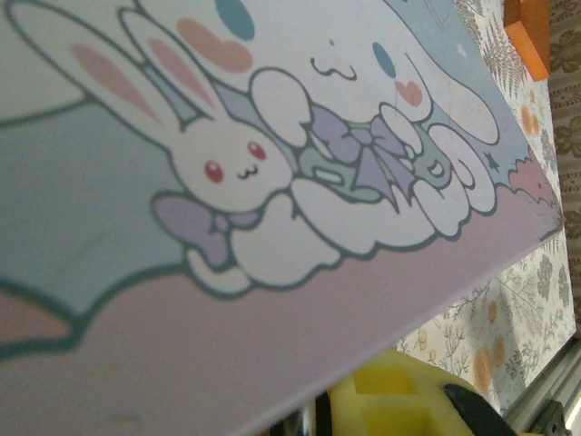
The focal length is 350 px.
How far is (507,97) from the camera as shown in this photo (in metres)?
0.41

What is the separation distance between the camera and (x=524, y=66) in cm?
47.1

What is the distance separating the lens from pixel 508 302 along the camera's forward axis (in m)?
0.36

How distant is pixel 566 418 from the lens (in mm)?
458

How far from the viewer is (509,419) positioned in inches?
13.28

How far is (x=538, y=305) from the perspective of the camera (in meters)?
0.43

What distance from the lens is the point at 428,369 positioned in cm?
6.9

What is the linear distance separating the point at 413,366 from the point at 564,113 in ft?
2.27

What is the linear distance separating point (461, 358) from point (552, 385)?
0.25 metres

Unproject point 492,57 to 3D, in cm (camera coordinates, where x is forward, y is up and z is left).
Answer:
(39.2, 18.0, -22.3)

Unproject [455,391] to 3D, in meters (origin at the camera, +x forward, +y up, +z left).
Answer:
(0.061, -0.030, -0.028)

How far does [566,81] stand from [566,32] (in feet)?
0.26

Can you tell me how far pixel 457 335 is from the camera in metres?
0.28

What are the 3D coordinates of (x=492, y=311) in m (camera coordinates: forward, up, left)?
(0.331, -0.087, -0.188)

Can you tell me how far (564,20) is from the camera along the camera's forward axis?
22.65 inches
